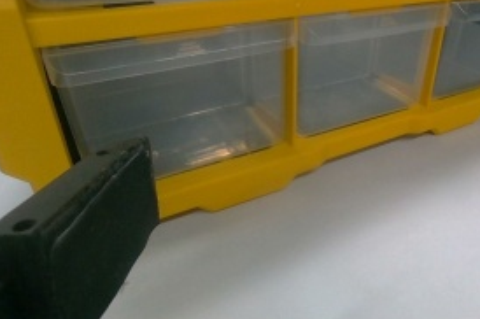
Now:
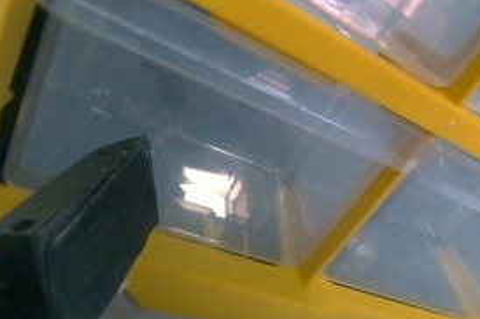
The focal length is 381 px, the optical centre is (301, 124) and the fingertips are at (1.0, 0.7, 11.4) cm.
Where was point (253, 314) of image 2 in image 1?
[274, 178]
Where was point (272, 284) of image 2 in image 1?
[273, 156]
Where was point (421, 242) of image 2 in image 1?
[361, 84]
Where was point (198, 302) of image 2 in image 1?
[240, 190]
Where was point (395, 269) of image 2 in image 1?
[351, 108]
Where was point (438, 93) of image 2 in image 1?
out of view
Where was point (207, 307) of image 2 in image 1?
[247, 190]
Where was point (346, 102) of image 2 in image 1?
[237, 32]
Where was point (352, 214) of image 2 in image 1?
[288, 91]
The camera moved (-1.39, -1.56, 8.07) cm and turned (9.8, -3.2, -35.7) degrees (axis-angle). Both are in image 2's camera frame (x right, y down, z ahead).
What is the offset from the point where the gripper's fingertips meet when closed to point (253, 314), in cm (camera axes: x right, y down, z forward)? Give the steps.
Same point in image 1: (274, 178)
Lens distortion: small
Without the rotation = (274, 178) rotated by (-9.8, 3.2, 35.7) degrees = (246, 221)
Disparity in y = 221 - 314 = -93 px
Pixels from centre = 221 - 124 = 97 px
Depth = (focal length * move down - pixels from centre * move ahead) / disparity = (381 * (-1.56) - 97 * 8.07) / (-93) = (-594.36 - 782.79) / (-93) = -1377.15 / (-93) = 14.8 cm
Right of the camera = (x - centre x) * depth / focal length = (253 - 301) * 14.8 / 381 = -1.9 cm
Down from the camera = (y - centre y) * depth / focal length = (314 - 124) * 14.8 / 381 = 7.4 cm
Offset = (right, down, depth) - fingertips = (-1.9, 7.4, 14.8) - (1.0, 0.7, 11.4) = (-2.9, 6.7, 3.4) cm
Between the fingers? no
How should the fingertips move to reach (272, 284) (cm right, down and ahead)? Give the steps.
Same point in image 1: (273, 156)
Lens distortion: small
Without the rotation = (273, 156) rotated by (-9.8, 3.2, 35.7) degrees = (259, 202)
Disparity in y = 202 - 284 = -82 px
Pixels from centre = 202 - 124 = 78 px
Depth = (focal length * move down - pixels from centre * move ahead) / disparity = (381 * (-1.56) - 78 * 8.07) / (-82) = (-594.36 - 629.46) / (-82) = -1223.82 / (-82) = 14.9 cm
Right of the camera = (x - centre x) * depth / focal length = (272 - 301) * 14.9 / 381 = -1.1 cm
Down from the camera = (y - centre y) * depth / focal length = (284 - 124) * 14.9 / 381 = 6.3 cm
Offset = (right, down, depth) - fingertips = (-1.1, 6.3, 14.9) - (1.0, 0.7, 11.4) = (-2.1, 5.6, 3.5) cm
Between the fingers? no
